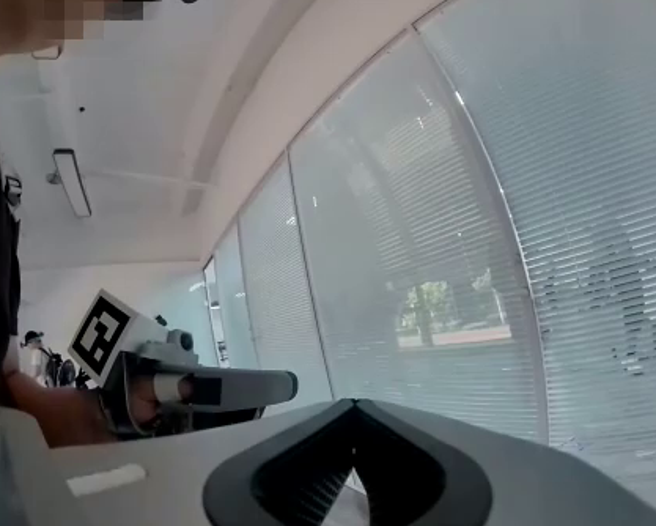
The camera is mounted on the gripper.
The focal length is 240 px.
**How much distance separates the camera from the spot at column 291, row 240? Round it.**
159 cm

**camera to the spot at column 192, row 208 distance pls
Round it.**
376 cm

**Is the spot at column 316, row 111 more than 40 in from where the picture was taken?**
yes

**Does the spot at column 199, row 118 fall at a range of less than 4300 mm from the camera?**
yes

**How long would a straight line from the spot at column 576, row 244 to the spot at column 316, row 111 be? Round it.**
151 cm

